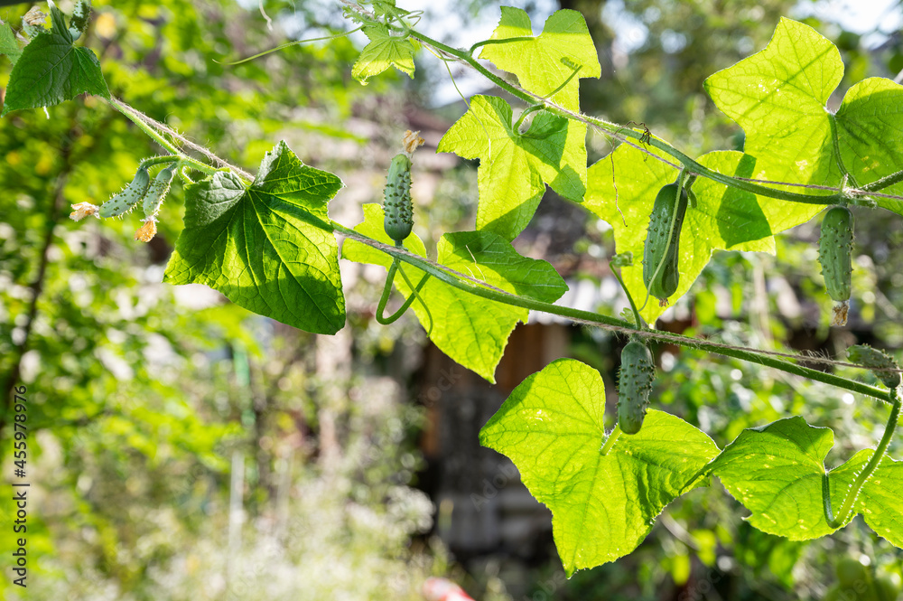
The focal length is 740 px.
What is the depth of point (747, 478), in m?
0.346
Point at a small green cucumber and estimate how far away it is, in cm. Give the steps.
Location: (665, 242)
Edge pixels: (659, 304), (674, 182)
Size in pixels = sqrt((674 - 659)^2 + (304 - 182)^2) = 123 px
Physical size ≈ 5.7 cm
Depth = focal length * physical size / size in pixels = 740 * 5.7 / 123 = 34.3 cm
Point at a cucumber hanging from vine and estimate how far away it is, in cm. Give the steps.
Location: (401, 226)
Edge pixels: (395, 320), (408, 130)
Size in pixels = sqrt((408 - 395)^2 + (320 - 130)^2) = 190 px
Physical size ≈ 9.0 cm
Depth = focal length * physical size / size in pixels = 740 * 9.0 / 190 = 35.1 cm
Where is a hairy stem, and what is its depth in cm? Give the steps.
Location: (865, 471)
Edge pixels: (829, 525), (899, 397)
Size in pixels = sqrt((899 - 829)^2 + (525 - 397)^2) = 146 px
Physical size ≈ 6.5 cm
Depth = focal length * physical size / size in pixels = 740 * 6.5 / 146 = 32.9 cm
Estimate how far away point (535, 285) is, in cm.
37.3
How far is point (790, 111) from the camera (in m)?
0.382
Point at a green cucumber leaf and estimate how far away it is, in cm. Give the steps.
Location: (588, 474)
Edge pixels: (507, 400), (660, 511)
Size in pixels = sqrt((660 - 507)^2 + (511 - 400)^2) = 189 px
Physical size ≈ 9.5 cm
Depth = focal length * physical size / size in pixels = 740 * 9.5 / 189 = 37.2 cm
